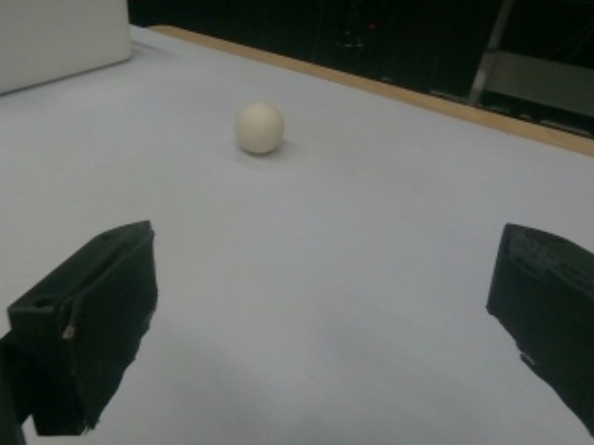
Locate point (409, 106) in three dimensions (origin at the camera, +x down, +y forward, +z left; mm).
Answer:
(-125, 437, -120)

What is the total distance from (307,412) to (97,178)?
22.5 centimetres

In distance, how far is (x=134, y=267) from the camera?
0.260 ft

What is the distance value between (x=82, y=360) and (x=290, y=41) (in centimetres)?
227.1

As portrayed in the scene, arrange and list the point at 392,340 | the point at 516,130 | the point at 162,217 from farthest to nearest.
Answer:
the point at 516,130, the point at 162,217, the point at 392,340

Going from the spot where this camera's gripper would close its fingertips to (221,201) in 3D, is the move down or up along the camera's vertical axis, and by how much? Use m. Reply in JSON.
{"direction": "up", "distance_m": 0.021}

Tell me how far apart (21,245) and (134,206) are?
0.070m

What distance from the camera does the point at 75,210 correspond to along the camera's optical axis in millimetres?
262

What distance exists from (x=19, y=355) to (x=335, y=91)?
1.441 ft

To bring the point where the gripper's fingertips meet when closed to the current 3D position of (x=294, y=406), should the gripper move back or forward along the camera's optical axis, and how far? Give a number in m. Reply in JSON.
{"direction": "forward", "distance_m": 0.060}

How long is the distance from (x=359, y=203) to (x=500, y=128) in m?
0.263

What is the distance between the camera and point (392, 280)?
23.5 cm

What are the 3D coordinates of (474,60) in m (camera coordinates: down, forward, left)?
(-0.704, 1.764, -0.766)

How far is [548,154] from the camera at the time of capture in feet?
1.216

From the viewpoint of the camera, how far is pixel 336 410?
0.568ft

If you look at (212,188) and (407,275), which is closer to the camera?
(407,275)

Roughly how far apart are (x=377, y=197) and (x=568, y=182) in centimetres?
16.5

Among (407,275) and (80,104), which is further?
(80,104)

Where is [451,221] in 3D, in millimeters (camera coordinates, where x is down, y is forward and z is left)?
(-1, 282, -107)

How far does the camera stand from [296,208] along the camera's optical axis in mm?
282

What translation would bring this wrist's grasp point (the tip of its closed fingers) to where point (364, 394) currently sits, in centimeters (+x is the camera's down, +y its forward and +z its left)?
(7.0, 6.7, -2.5)

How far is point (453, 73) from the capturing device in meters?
1.845

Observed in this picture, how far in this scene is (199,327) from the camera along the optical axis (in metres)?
0.200

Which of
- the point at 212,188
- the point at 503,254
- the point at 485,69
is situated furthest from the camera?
the point at 485,69

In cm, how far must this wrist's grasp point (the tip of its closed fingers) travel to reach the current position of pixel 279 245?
13.9

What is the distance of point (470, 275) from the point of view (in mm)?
243
